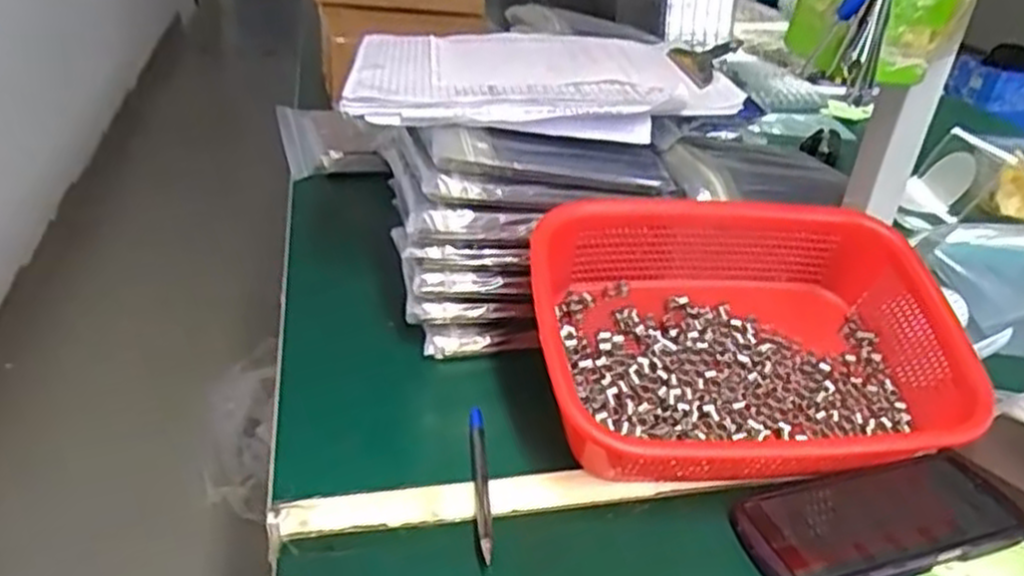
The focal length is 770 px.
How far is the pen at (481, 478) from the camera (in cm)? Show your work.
Edge pixels: (475, 407), (487, 567)
True size across the view ≈ 9.8 cm
Size in the image = √((487 - 475)² + (567 - 407)²) = 160 px
Distance = focal length × true size / size in the image = 770 × 9.8 / 160 = 47.2 cm
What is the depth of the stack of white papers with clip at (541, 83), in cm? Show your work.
Edge pixels: (347, 72), (744, 103)
True size across the view ≈ 33.3 cm
Size in the image = √((744 - 347)² + (103 - 72)²) = 398 px
Distance = focal length × true size / size in the image = 770 × 33.3 / 398 = 64.4 cm
